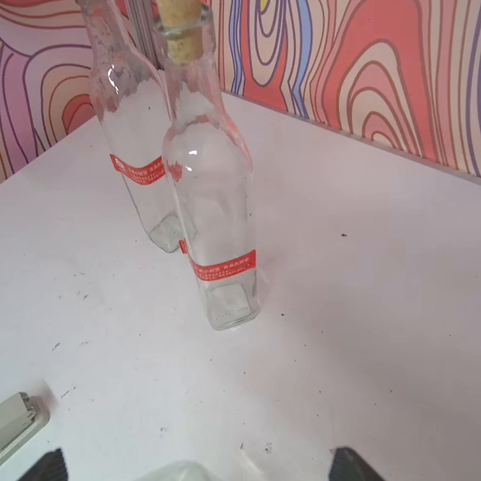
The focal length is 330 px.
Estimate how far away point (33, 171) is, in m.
0.568
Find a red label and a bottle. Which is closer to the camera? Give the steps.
Red label: at (147, 173), depth ≈ 33.0 cm
Bottle: at (205, 155), depth ≈ 20.1 cm
Compare the depths: 20.1 < 33.0
Answer: bottle
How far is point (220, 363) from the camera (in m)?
0.339
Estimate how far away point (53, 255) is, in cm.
45.6
